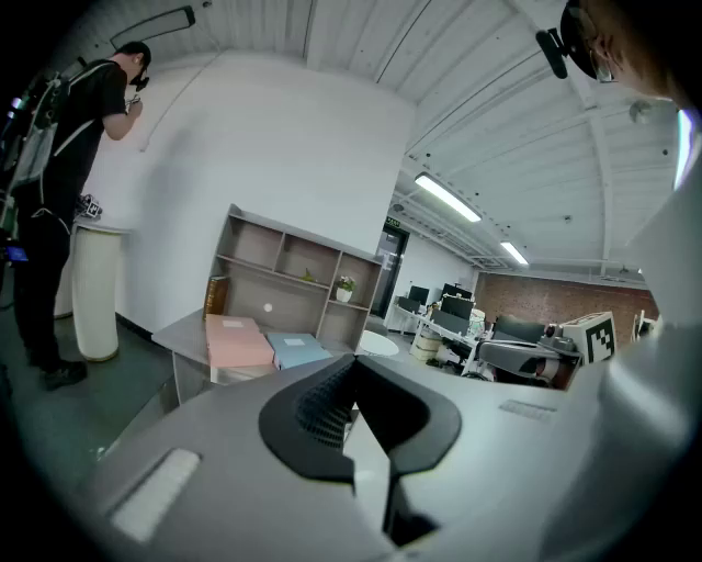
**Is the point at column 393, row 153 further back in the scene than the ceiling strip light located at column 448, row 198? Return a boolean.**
False

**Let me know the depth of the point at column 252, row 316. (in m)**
Roughly 0.877 m

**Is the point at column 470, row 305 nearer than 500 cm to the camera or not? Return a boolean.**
True

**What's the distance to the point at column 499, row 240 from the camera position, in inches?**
Roughly 106.2 in

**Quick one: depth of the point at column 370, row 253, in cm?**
Roughly 105.9 cm

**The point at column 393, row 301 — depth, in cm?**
Roughly 396.7 cm

